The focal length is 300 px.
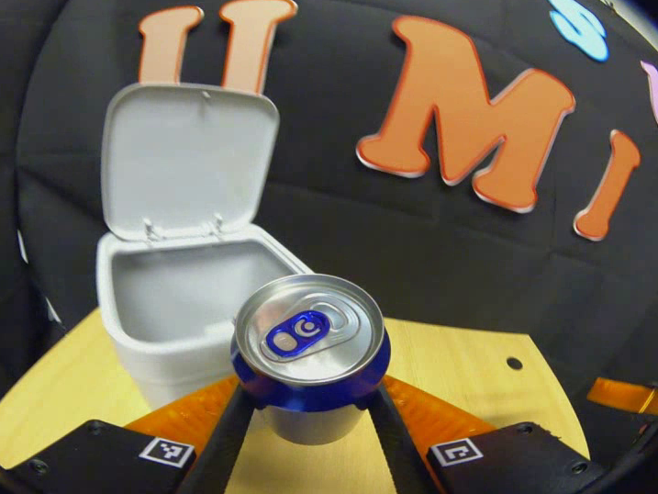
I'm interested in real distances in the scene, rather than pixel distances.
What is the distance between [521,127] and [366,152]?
29.4 cm

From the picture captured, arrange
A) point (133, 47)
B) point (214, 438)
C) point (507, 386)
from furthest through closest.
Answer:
point (507, 386)
point (133, 47)
point (214, 438)

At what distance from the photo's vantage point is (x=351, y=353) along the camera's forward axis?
0.334 feet

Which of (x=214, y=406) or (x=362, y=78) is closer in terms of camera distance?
(x=214, y=406)

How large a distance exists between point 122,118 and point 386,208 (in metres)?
0.432

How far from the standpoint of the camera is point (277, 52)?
0.370 metres

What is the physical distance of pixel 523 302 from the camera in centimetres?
59.0

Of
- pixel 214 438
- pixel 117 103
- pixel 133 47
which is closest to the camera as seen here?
pixel 214 438

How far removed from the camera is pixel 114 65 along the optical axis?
0.356 meters

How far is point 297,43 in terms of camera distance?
36.1 centimetres

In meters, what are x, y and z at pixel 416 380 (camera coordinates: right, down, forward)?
(0.164, 0.278, 0.468)

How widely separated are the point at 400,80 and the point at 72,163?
71.9 cm

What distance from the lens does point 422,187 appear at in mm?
471

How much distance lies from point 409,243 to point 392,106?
277 millimetres

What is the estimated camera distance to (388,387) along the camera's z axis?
124 millimetres

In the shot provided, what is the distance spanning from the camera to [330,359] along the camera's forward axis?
100mm

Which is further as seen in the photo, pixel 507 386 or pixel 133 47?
pixel 507 386

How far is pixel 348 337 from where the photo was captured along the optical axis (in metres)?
0.106

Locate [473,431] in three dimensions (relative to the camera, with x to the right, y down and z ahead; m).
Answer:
(0.057, 0.079, 0.079)

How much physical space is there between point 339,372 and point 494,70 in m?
0.538

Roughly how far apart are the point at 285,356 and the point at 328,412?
3.3 cm

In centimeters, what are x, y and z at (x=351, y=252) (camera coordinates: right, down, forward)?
(4.3, 1.1, 54.5)

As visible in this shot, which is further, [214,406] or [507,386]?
[507,386]
